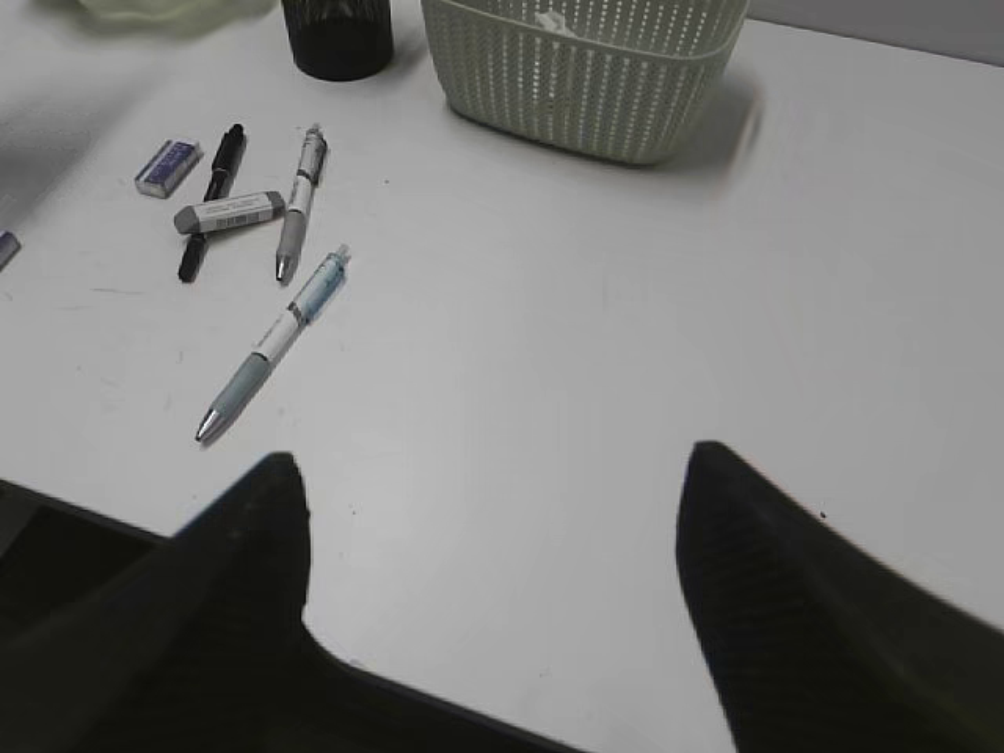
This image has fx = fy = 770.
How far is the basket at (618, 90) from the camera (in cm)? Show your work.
True size: about 18.1 cm
Opposite edges: (441, 81), (714, 81)
Size in the image = 714 - 441 = 273 px
Distance from the camera = focal length * true size / size in the image = 770 * 18.1 / 273 = 51.1 cm
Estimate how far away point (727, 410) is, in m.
0.394
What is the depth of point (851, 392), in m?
0.402
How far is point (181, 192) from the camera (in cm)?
49.2
